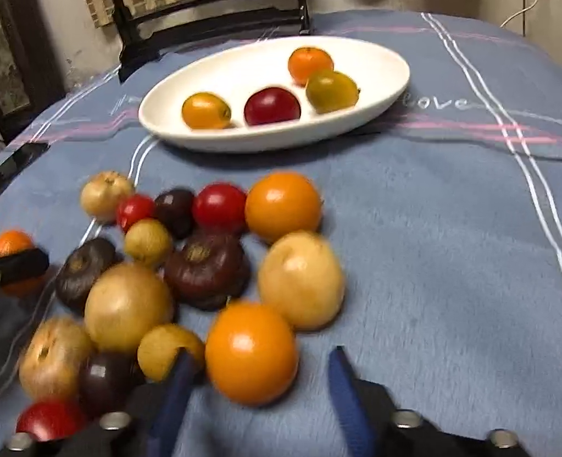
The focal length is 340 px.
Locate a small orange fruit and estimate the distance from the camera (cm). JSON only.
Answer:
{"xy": [251, 353], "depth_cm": 10.7}

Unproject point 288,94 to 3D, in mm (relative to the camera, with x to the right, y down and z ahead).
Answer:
(6, -95, 226)

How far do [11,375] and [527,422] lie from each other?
0.863ft

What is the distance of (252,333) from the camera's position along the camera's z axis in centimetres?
11.0

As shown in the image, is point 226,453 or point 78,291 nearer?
point 226,453

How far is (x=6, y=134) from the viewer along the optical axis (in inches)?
56.83

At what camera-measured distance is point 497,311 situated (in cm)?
12.7

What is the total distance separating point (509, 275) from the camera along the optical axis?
139 mm

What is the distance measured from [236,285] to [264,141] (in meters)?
0.11

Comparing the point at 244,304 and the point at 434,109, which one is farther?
the point at 434,109

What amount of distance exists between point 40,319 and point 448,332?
0.739ft

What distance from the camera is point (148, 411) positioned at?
0.246ft

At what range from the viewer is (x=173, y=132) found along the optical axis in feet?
0.75

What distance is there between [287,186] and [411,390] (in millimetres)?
107

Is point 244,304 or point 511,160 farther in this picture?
point 511,160

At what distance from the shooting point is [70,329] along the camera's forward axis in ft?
0.42

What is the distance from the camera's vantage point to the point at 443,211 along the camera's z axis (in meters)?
0.18

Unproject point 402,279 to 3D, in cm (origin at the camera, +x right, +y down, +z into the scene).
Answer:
(5.7, 2.3, 14.9)
